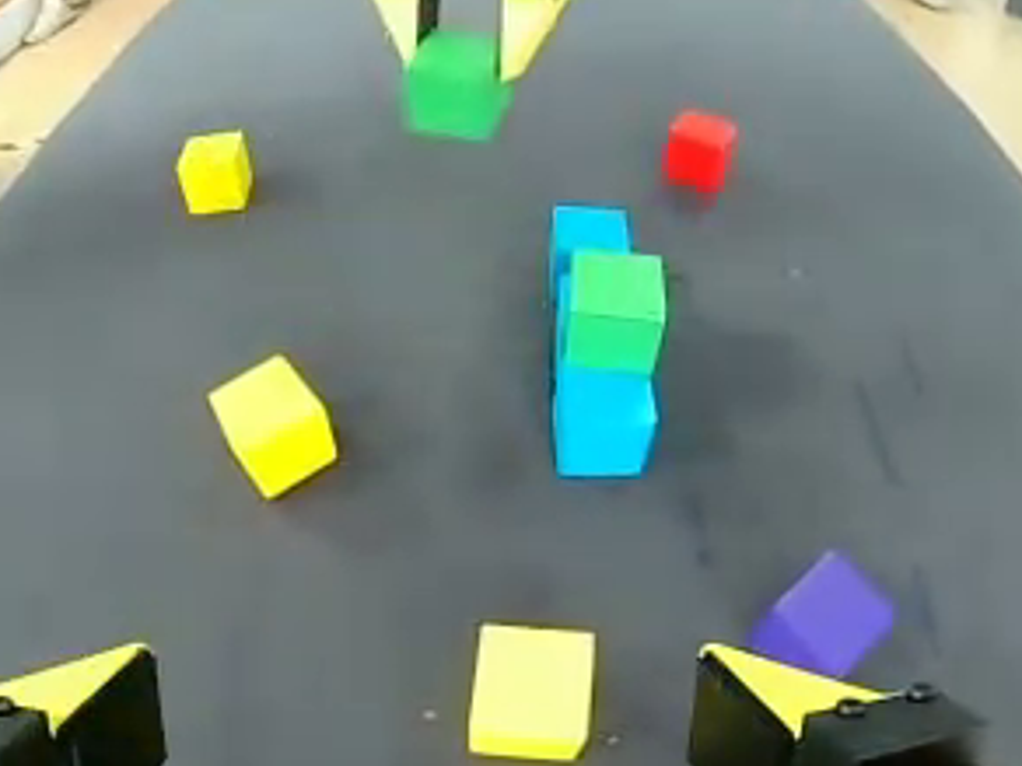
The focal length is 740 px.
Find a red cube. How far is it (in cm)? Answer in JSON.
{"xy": [698, 152], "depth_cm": 34.7}
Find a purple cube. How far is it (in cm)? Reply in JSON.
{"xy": [831, 617], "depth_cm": 18.4}
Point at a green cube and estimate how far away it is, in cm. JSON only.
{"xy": [614, 320], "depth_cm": 22.3}
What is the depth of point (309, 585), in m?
0.232
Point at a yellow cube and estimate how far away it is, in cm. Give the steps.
Location: (271, 414)
Opposite edges: (246, 372), (306, 478)
Size in pixels = √((306 - 246)² + (478 - 372)²) = 122 px
True size ≈ 4.2 cm
Distance from the camera = focal length · true size / size in pixels = 740 · 4.2 / 122 = 25.5 cm
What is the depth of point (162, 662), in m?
0.214
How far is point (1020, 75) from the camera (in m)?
2.303
